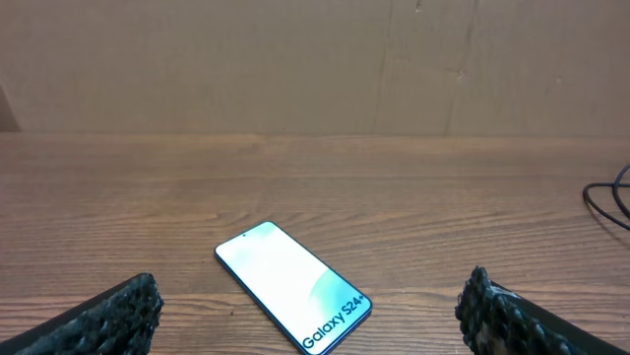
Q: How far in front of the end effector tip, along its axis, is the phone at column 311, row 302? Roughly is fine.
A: 0.13 m.
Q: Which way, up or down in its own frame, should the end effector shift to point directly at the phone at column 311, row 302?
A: Down.
